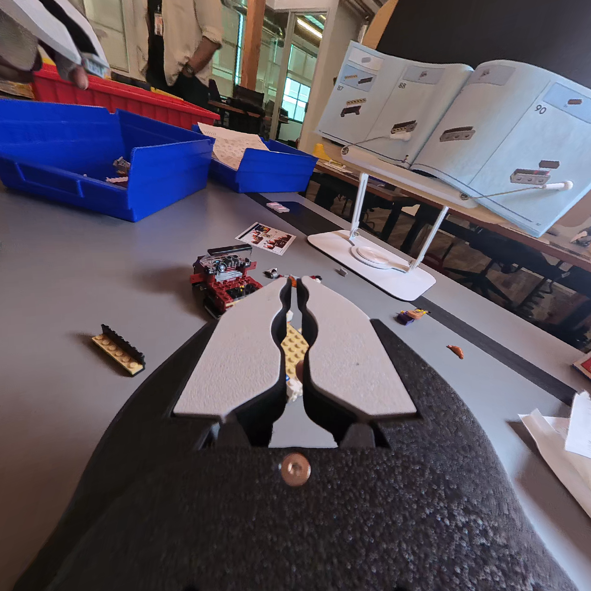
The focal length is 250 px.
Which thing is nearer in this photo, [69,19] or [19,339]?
[19,339]

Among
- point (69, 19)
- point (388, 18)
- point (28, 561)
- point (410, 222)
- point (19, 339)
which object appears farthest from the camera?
point (410, 222)

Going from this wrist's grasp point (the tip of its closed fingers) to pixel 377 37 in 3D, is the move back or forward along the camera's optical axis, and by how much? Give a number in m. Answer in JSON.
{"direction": "forward", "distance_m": 0.230}

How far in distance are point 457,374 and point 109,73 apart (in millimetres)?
455

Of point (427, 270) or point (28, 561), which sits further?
point (427, 270)

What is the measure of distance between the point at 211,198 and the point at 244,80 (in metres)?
4.520

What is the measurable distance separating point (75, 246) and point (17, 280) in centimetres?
7.5

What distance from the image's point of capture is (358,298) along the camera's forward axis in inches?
14.03

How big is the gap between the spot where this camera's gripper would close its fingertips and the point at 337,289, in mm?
225

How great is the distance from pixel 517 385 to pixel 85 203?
602mm

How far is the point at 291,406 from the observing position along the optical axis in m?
0.198

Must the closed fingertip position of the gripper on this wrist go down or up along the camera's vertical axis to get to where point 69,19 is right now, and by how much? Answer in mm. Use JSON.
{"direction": "up", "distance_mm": 230}

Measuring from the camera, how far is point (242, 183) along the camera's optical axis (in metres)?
0.592

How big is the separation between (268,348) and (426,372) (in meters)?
0.049

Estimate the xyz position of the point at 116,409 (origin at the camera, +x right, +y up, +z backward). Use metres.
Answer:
(-0.119, -0.075, -0.164)

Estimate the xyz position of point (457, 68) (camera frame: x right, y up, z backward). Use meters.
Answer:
(0.202, 0.283, -0.309)

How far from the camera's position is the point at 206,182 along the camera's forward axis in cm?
56.6

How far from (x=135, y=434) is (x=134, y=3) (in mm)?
8281

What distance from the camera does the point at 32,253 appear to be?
0.855ft

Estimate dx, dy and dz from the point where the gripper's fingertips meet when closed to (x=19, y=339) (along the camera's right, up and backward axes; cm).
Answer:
(-20.6, -4.1, -4.1)

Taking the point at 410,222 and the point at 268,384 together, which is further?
the point at 410,222

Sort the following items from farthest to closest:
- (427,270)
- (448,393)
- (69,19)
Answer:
(427,270), (69,19), (448,393)

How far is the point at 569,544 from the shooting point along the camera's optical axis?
16.8 cm

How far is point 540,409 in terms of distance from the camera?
269 mm

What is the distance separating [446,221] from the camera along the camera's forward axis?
1.496 meters

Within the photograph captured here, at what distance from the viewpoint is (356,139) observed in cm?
39.1

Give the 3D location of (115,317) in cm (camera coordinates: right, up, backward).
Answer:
(-16.2, -2.0, -22.3)
